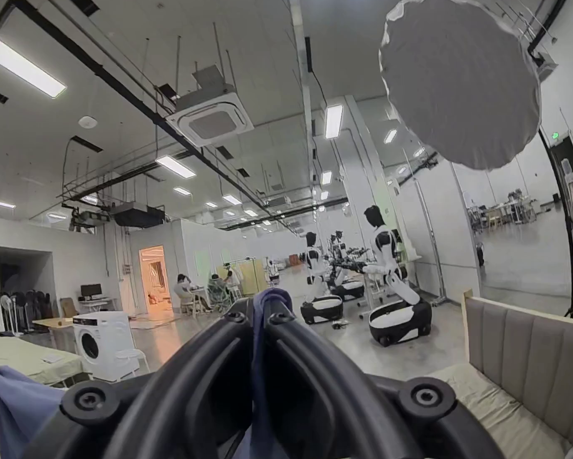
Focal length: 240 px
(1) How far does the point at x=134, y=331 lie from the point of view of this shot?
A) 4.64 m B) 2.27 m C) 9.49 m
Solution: A
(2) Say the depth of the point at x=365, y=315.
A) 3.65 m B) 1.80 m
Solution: A
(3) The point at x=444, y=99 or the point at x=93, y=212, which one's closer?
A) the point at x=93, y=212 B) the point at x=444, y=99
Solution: B
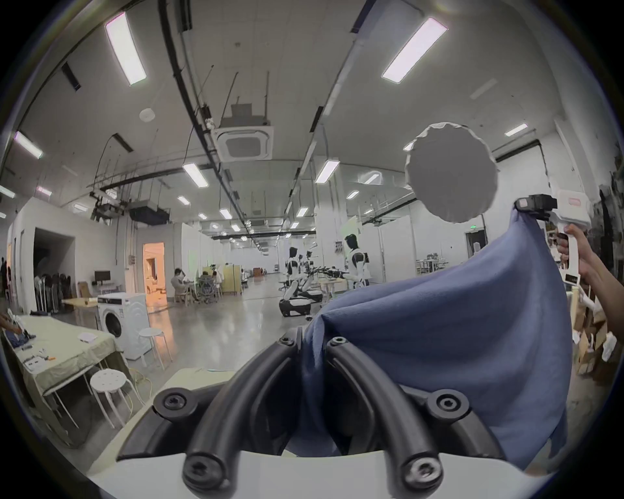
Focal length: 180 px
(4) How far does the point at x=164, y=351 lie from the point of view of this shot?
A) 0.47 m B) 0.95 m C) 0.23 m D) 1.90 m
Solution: D
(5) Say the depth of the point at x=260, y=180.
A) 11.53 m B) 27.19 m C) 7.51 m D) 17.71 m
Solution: C
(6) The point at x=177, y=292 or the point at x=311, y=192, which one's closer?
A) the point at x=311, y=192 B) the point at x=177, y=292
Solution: B
